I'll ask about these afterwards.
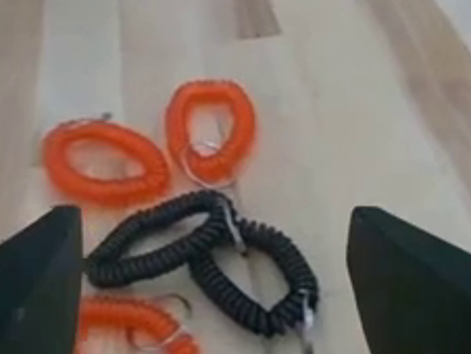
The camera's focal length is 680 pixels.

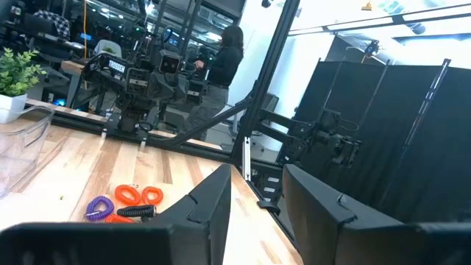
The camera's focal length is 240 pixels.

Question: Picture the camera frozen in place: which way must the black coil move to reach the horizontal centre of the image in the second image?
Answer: Right

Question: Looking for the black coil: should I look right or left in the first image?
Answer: Left

